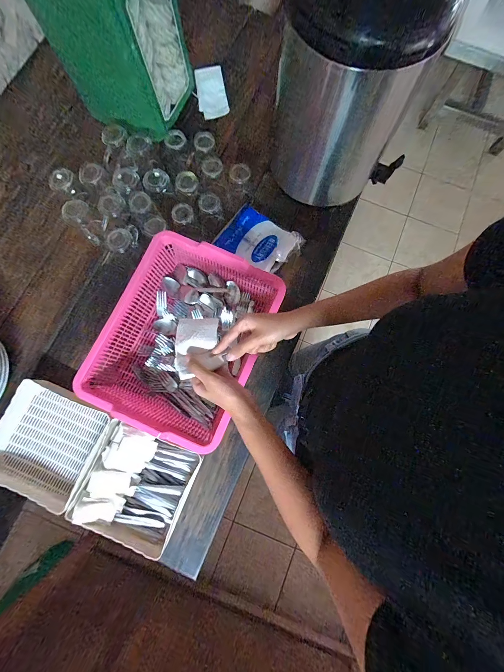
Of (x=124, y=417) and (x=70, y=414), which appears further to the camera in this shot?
(x=70, y=414)

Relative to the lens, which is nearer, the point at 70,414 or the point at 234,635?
the point at 70,414

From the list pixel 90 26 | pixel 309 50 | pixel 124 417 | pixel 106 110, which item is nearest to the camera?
pixel 309 50

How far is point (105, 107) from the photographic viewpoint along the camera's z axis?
0.725 meters

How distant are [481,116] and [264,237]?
1.665 metres

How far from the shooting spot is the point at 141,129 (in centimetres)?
74.2

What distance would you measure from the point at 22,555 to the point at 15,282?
1.320 metres

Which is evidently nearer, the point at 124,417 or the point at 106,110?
the point at 124,417

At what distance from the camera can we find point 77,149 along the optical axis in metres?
0.808

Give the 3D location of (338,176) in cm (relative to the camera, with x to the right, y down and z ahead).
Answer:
(18.6, -34.3, 59.2)

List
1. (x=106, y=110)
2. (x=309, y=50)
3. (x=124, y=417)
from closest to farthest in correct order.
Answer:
(x=309, y=50) < (x=124, y=417) < (x=106, y=110)

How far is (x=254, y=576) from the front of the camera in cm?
111.1

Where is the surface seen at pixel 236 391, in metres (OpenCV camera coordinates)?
(-0.023, 0.084, 0.416)

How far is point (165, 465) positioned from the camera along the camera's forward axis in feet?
1.966

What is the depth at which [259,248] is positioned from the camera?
0.668 meters

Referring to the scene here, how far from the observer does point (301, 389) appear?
0.453 metres

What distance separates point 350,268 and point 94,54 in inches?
50.09

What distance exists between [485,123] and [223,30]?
1425mm

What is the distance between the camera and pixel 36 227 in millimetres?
714

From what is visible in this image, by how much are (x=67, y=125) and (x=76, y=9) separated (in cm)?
29.2

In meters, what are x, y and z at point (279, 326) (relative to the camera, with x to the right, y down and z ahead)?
(0.044, -0.015, 0.430)

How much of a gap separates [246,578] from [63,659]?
62.9 centimetres

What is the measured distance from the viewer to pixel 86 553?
1.013m
